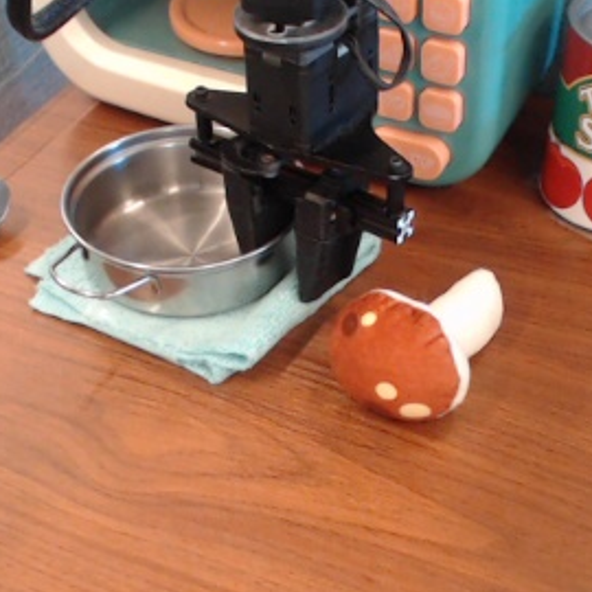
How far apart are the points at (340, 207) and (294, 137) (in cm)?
3.0
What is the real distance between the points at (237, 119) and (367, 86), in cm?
5.0
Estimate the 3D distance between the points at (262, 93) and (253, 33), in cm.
2.9
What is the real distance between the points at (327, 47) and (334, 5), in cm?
1.5
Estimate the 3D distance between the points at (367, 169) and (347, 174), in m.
0.018
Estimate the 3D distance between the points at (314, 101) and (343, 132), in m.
0.022
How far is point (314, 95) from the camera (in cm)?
47.2
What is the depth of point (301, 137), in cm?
47.9
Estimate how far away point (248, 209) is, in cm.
51.6
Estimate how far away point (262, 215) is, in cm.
52.6
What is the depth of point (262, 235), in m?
0.531
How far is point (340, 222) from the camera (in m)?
0.494
